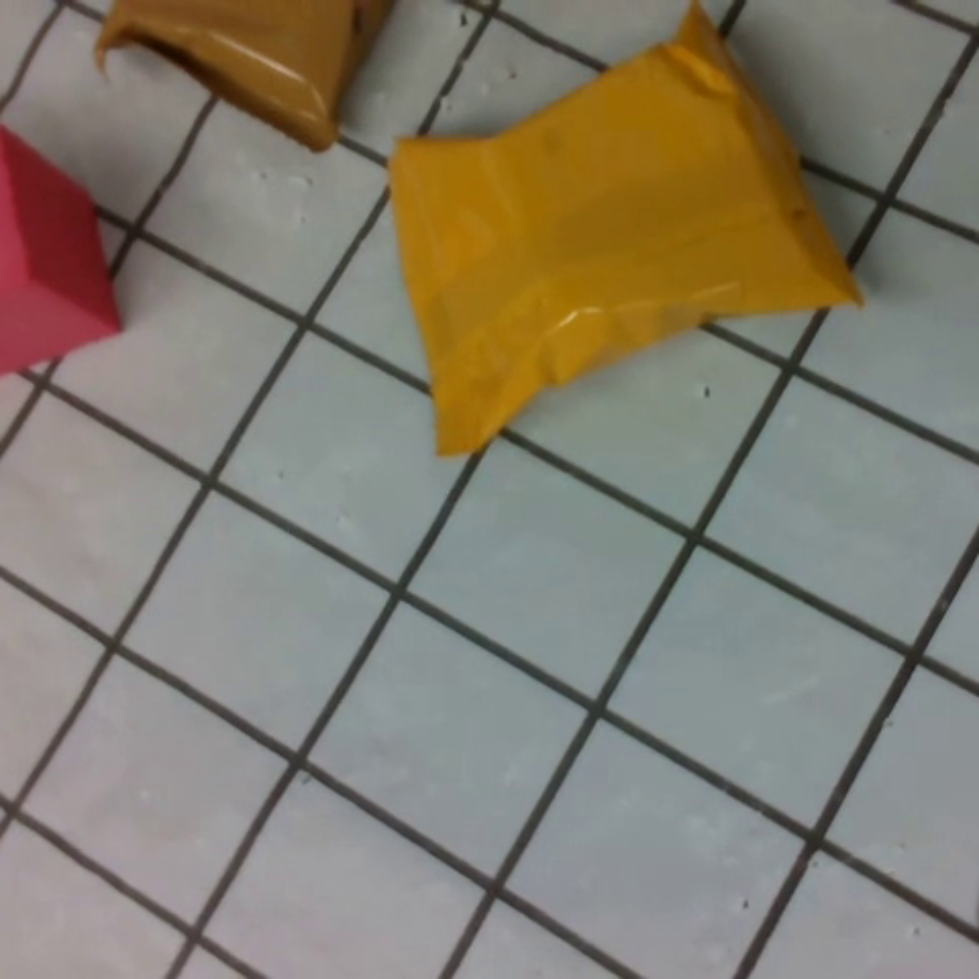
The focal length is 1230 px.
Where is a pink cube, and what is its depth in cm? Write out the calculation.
Position in the image: (19, 258)
Opposite edges: (29, 145), (29, 366)
Apparent span = 366 - 145 = 221 px
Actual span ≈ 4.7 cm
Distance = focal length × actual span / apparent span = 1230 × 4.7 / 221 = 26.2 cm
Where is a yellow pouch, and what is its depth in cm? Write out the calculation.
Position in the image: (600, 245)
Opposite edges: (409, 294), (791, 145)
Apparent span = √((791 - 409)² + (294 - 145)²) = 410 px
Actual span ≈ 8.4 cm
Distance = focal length × actual span / apparent span = 1230 × 8.4 / 410 = 25.2 cm
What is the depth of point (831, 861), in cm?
23.6
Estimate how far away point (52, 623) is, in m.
0.268
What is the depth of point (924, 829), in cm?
23.5
